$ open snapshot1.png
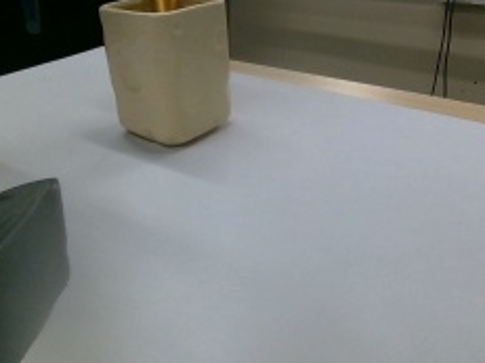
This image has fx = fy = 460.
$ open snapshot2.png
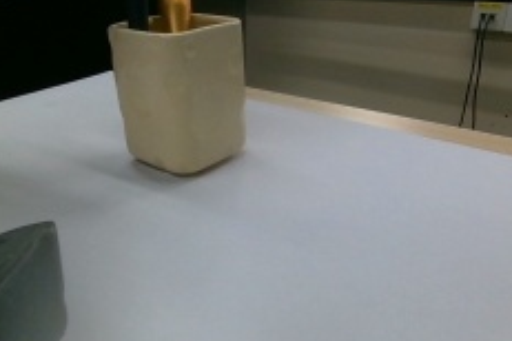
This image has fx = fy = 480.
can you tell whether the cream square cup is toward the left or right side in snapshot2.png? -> Left
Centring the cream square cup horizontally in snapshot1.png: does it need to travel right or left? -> Right
